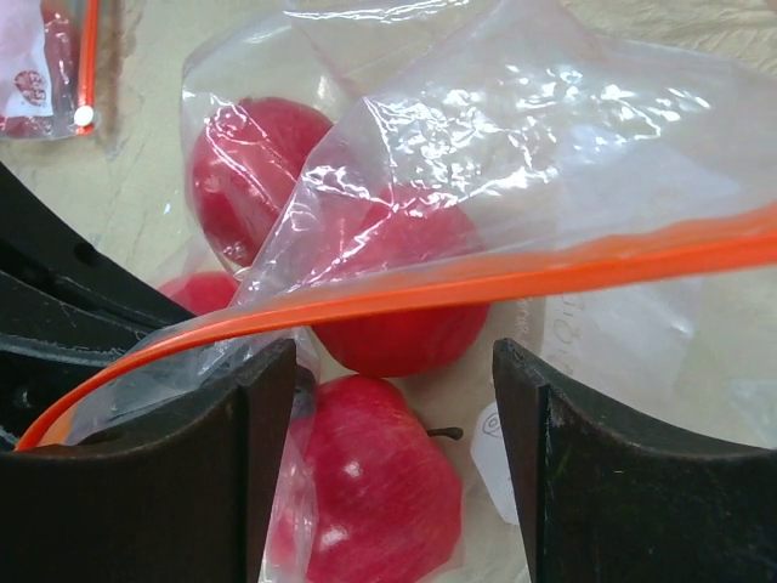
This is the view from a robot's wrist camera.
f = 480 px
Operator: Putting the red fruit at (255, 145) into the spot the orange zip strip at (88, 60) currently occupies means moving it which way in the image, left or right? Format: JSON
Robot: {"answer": "left"}
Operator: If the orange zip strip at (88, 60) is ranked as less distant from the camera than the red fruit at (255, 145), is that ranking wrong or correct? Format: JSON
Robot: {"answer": "wrong"}
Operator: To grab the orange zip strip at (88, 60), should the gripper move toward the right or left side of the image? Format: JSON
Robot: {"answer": "left"}
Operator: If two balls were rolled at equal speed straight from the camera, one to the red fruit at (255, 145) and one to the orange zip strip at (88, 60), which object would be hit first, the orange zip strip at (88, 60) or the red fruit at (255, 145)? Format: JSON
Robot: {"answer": "the red fruit"}
